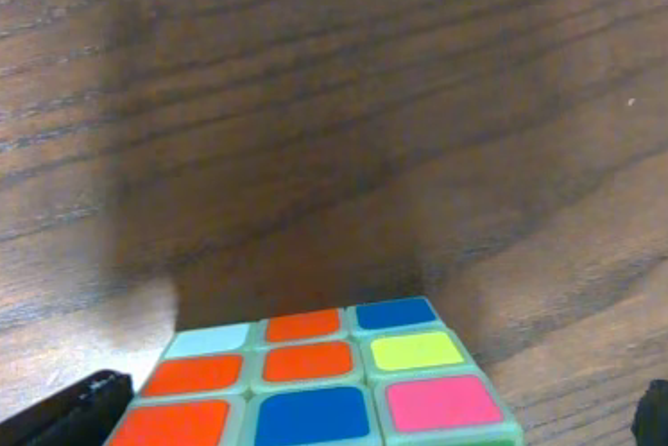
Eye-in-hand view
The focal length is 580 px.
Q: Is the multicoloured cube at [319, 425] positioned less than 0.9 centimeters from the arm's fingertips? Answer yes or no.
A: no
